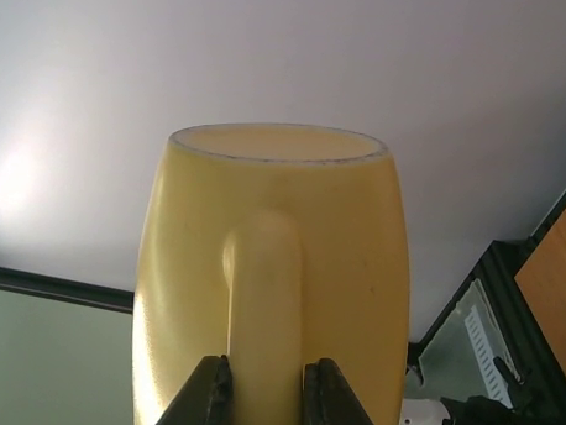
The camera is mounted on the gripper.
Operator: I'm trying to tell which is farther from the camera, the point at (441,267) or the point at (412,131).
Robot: point at (441,267)
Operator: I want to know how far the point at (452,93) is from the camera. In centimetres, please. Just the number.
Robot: 61.6
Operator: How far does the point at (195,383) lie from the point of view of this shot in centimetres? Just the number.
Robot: 7.6
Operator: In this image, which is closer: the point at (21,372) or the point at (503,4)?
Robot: point at (503,4)
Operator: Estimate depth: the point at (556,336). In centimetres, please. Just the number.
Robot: 59.7
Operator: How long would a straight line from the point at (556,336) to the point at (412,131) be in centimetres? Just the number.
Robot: 31.0
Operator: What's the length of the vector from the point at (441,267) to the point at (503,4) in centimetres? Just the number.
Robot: 42.1
